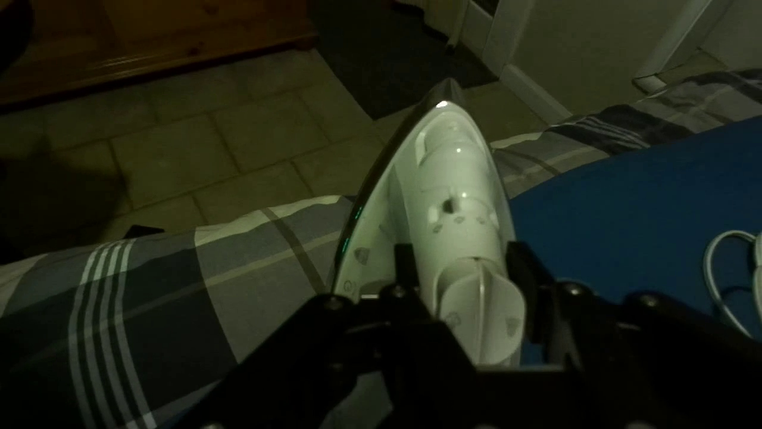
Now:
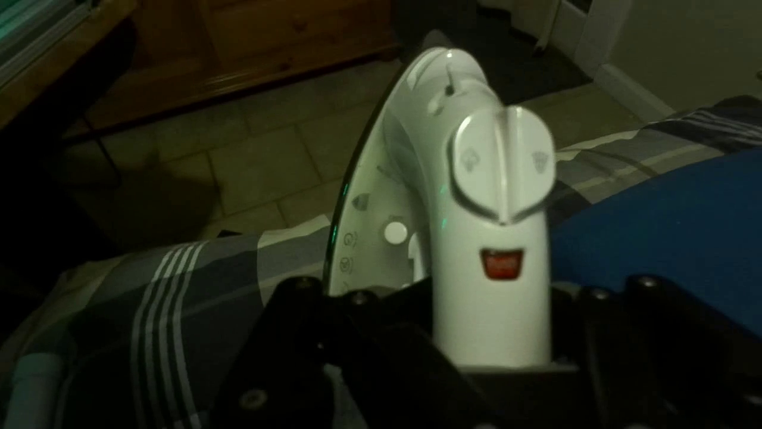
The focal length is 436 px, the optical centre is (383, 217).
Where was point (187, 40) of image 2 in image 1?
[80, 15]
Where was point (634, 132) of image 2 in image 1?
[539, 134]
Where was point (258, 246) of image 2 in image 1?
[196, 244]
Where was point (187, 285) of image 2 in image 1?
[124, 287]
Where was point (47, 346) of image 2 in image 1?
out of view
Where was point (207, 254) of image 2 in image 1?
[139, 253]
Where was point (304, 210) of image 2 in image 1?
[222, 202]
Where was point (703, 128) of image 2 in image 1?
[593, 132]
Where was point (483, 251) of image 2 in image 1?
moved
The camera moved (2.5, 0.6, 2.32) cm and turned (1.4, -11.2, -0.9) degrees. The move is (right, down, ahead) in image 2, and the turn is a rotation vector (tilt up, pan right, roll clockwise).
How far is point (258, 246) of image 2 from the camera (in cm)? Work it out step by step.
In image 1: (196, 244)
Lens distortion: small
Without the rotation = (196, 244) rotated by (-1.4, 11.2, 0.9) degrees = (290, 251)
Parallax in x = 290 - 258 = 32 px
Pixels from centre = 290 - 383 = -93 px
Depth = (focal length × move right - pixels from centre × move ahead) / parallax = (436 × 2.5 - (-93) × 2.32) / 32 = (1090 - (-215.76)) / 32 = 1305.76 / 32 = 40.8 cm
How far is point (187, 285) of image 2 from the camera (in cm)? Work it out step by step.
In image 1: (124, 287)
Lens distortion: small
Without the rotation = (124, 287) rotated by (-1.4, 11.2, 0.9) degrees = (227, 288)
Parallax in x = 227 - 187 = 40 px
Pixels from centre = 227 - 383 = -156 px
Depth = (focal length × move right - pixels from centre × move ahead) / parallax = (436 × 2.5 - (-156) × 2.32) / 40 = (1090 - (-361.92)) / 40 = 1451.92 / 40 = 36.3 cm
